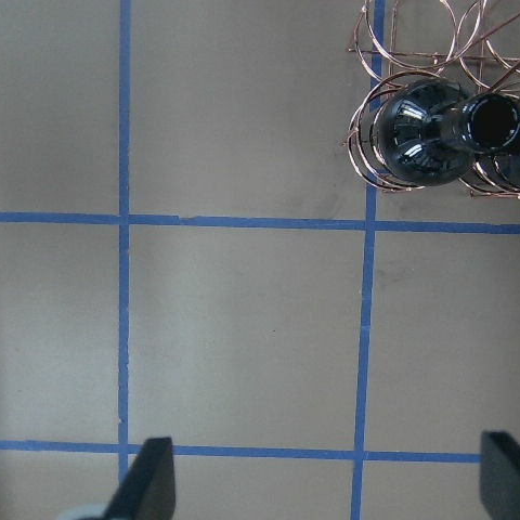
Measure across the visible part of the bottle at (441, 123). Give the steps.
Real size ≈ 6.6 cm
Endpoints: (415, 82), (470, 167)
Size in pixels = √((470 − 415)² + (167 − 82)²) = 101 px
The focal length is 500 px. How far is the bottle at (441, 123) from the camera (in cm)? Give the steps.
Depth = focal length × real size ÷ size in pixels = 500 × 6.6 ÷ 101 = 32.7 cm
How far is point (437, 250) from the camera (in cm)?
49.4
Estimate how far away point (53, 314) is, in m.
0.50
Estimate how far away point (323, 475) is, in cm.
51.9
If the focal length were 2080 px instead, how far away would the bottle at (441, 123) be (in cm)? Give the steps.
Depth = focal length × real size ÷ size in pixels = 2080 × 6.6 ÷ 101 = 135.9 cm
